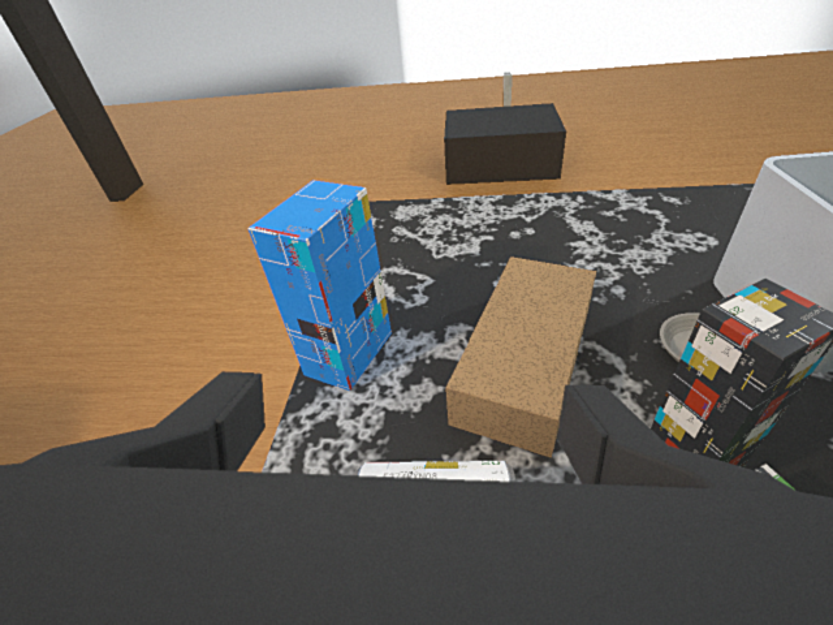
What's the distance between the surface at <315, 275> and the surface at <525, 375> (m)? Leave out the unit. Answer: 0.19
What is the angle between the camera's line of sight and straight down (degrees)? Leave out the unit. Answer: 49
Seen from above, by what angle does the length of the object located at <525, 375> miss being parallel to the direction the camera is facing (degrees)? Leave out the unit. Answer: 29
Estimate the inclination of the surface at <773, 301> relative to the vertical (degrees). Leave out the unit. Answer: 90
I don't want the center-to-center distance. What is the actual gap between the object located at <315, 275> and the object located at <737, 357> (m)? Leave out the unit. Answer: 0.27
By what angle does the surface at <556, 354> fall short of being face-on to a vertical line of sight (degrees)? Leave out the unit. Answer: 0
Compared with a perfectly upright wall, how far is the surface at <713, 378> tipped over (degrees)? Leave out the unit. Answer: 0
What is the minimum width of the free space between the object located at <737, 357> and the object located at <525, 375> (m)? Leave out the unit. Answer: 0.07
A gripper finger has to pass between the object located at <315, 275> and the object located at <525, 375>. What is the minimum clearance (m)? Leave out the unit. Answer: 0.10
